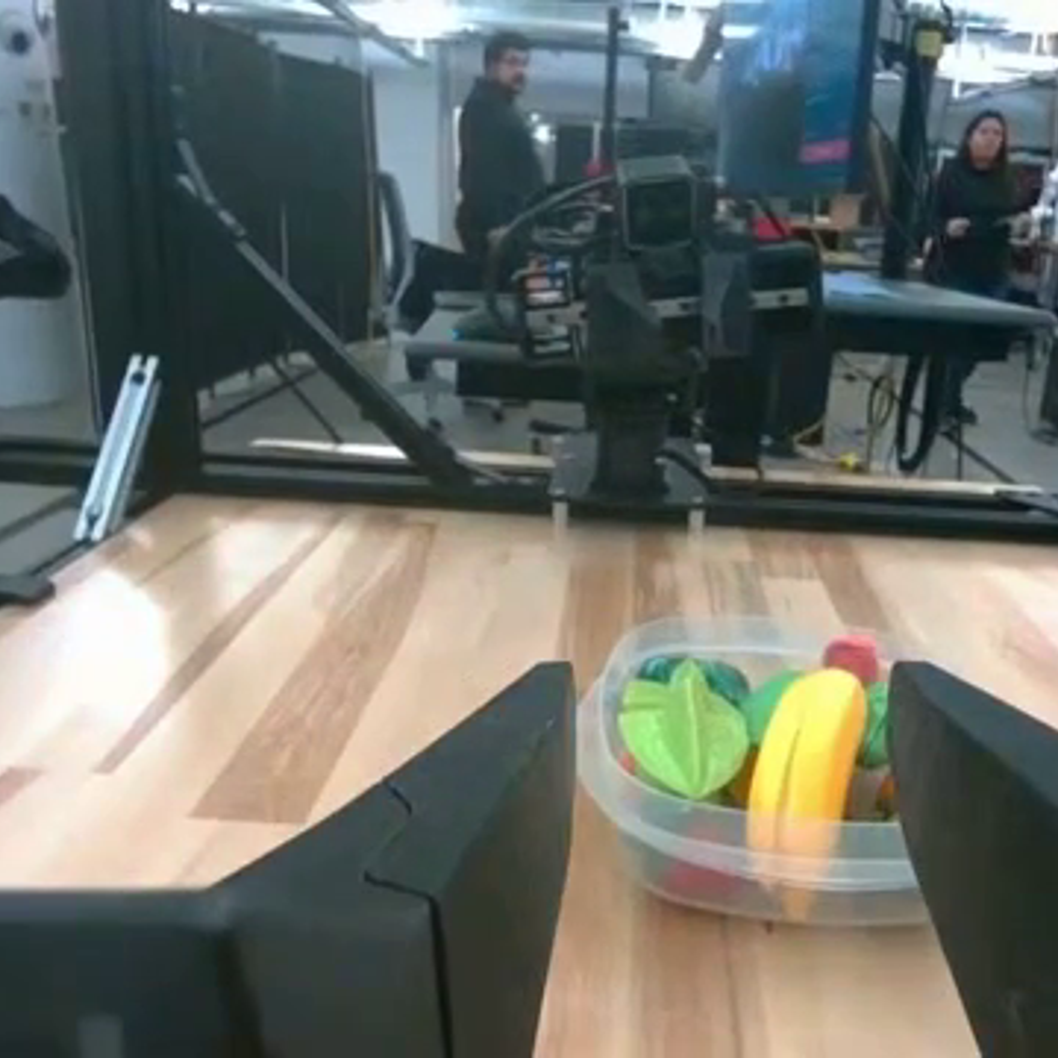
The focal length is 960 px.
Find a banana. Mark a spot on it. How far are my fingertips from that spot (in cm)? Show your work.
Where the fingertips would meet: pixel (738, 698), depth ≈ 10.9 cm
Banana: pixel (812, 736), depth ≈ 34.2 cm
Ahead = object depth - fingertip depth = 34.2 - 10.9 = 23.3 cm
Right of the fingertips ≈ 4.9 cm
Down from the fingertips ≈ 5.3 cm
Total distance = sqrt(ahead^2 + right^2 + down^2) = sqrt(23.3^2 + 4.9^2 + 5.3^2) = 24.4 cm
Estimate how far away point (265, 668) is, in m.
0.497
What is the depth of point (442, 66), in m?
4.389
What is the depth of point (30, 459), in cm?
75.0
